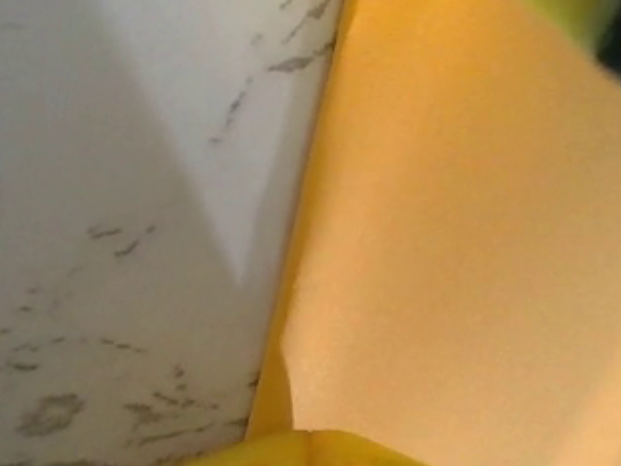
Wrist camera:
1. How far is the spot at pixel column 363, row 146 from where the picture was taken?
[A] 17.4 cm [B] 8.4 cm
B
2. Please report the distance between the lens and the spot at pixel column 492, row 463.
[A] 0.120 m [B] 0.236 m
A
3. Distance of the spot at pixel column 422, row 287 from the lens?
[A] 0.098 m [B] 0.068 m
A
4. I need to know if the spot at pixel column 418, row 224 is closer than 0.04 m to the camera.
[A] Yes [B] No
B
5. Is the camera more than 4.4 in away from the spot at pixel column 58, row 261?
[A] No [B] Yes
A
